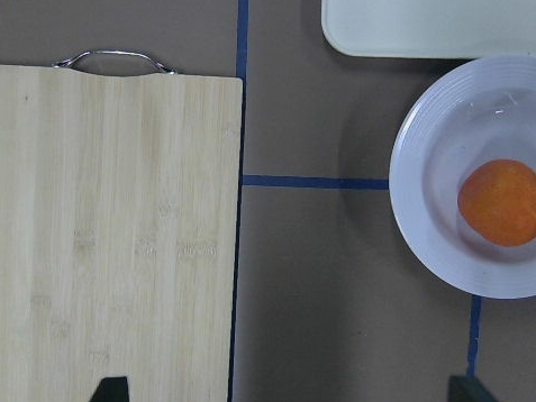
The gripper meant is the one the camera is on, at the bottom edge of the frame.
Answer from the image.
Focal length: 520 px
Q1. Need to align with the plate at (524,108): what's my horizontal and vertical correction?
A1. Right by 24.7 centimeters / up by 10.8 centimeters

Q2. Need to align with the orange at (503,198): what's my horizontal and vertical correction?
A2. Right by 21.1 centimeters / up by 2.8 centimeters

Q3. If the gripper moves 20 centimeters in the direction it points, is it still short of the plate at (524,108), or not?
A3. Yep

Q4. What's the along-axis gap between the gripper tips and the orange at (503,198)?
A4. 29.8 centimeters

